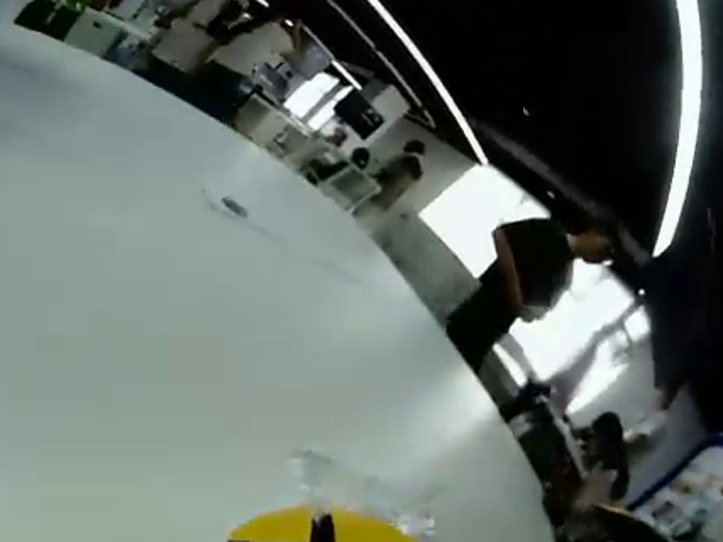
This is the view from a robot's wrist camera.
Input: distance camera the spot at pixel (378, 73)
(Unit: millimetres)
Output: 6027 millimetres
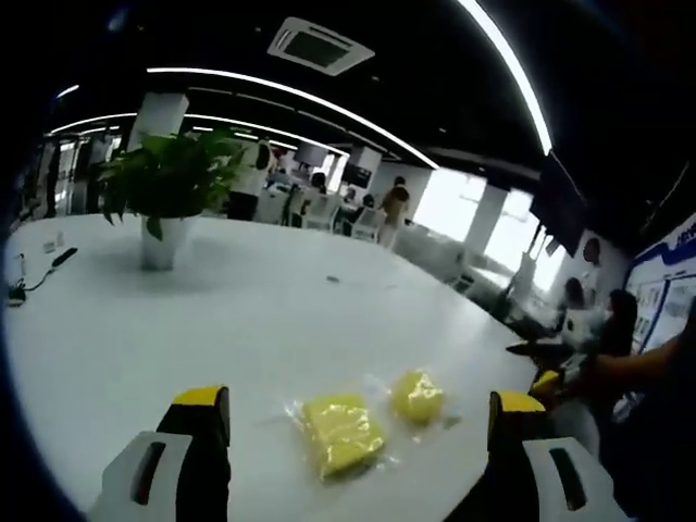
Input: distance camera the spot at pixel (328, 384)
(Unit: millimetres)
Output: 314 millimetres
